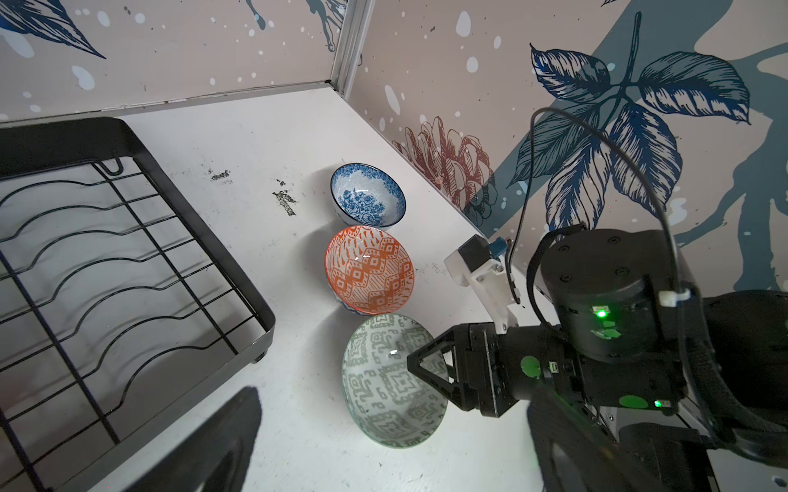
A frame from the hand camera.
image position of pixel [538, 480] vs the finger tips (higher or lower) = Lower.
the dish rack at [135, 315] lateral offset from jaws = Left by 230 millimetres.
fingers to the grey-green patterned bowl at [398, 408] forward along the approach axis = 135 millimetres.
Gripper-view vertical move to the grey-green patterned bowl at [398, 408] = Down.
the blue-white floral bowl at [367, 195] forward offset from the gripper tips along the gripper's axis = 388 millimetres.
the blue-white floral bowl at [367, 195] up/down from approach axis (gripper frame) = Down by 59 millimetres.
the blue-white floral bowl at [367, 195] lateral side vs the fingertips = Left.
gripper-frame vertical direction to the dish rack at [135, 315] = Down.
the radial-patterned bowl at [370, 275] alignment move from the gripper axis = Left by 26 millimetres / down by 126 millimetres.
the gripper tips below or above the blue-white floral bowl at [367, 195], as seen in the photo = Below.
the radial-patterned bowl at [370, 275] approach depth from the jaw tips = 263 millimetres.
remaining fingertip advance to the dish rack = 137 millimetres.
